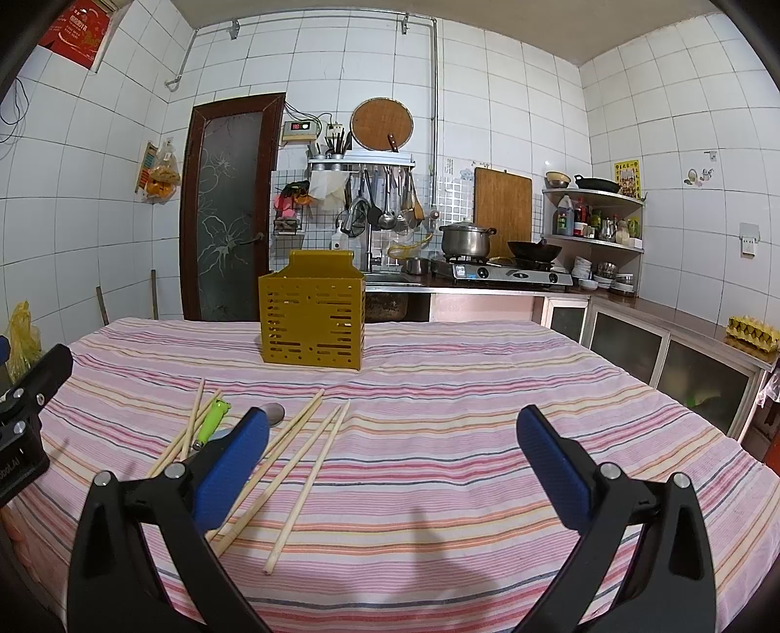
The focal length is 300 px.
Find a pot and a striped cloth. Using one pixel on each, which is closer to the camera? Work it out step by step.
Pot: pixel (464, 238), depth ~ 135.9 cm
Striped cloth: pixel (429, 524), depth ~ 17.0 cm
Comparison: 17.0 < 135.9
Closer: striped cloth
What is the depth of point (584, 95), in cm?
158.8
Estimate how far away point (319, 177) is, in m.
1.410
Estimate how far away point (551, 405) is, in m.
0.310
